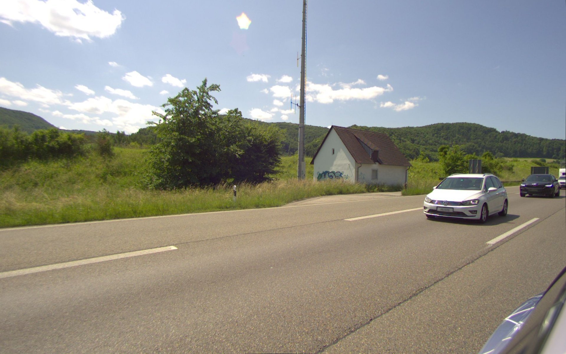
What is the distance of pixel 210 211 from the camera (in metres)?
11.9

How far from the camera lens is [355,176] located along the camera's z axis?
103 ft

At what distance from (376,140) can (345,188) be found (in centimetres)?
1213

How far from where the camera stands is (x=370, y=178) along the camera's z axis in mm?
32725

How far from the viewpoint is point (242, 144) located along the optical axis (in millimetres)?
22763

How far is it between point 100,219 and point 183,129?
40.3 feet

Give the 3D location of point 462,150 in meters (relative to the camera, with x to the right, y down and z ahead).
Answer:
(28.63, -3.44, 45.79)

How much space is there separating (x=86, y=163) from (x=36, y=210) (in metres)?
16.3

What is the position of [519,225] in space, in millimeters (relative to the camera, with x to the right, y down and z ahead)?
(6948, 1448, 8455)

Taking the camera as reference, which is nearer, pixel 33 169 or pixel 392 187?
pixel 33 169

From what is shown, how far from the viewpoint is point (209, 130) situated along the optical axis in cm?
2376

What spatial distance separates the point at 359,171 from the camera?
3157 centimetres

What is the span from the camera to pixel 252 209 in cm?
1299

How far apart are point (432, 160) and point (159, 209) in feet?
194

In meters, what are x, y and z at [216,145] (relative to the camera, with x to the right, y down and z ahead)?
(-5.07, -2.20, 23.70)

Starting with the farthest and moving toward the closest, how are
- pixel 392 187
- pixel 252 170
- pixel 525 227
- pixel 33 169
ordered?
pixel 392 187 > pixel 252 170 > pixel 33 169 > pixel 525 227

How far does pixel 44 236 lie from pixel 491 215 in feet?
44.9

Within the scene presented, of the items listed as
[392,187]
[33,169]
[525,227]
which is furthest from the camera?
[392,187]

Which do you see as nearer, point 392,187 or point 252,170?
point 252,170

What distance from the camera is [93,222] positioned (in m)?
9.27

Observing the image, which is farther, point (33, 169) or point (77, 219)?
point (33, 169)

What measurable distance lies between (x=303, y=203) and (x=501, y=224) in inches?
350

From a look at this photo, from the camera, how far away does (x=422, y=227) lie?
826 cm
